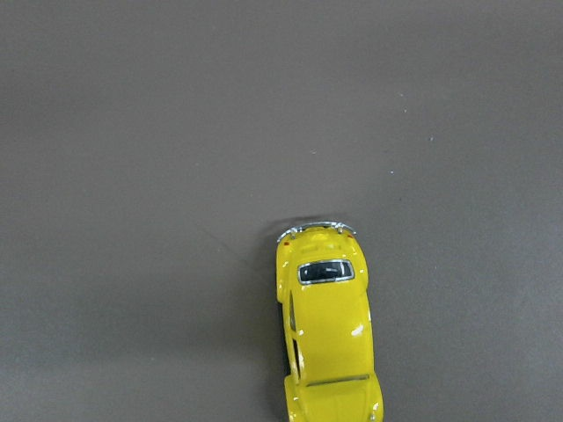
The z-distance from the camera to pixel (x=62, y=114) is 225 mm.
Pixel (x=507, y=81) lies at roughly 240 mm from the camera.
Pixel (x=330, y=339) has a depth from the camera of 193 mm.
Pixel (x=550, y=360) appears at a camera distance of 233 mm.
